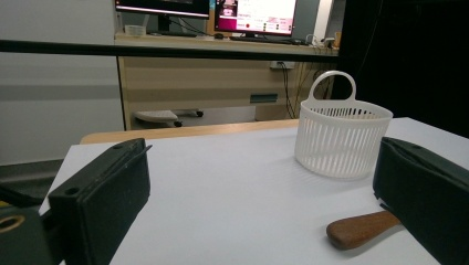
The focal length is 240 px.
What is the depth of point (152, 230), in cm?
23.7
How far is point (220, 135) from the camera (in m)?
0.46
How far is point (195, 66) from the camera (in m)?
1.41
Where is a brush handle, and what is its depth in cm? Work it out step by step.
Position in the image: (351, 231)
Edges: (360, 216), (367, 241)
Apparent size = sqrt((367 - 360)^2 + (241 - 216)^2) = 26 px
Real size ≈ 2.6 cm
Distance from the camera = focal length * real size / apparent size = 240 * 2.6 / 26 = 24.0 cm
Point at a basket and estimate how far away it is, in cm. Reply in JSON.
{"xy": [342, 127], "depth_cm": 31.4}
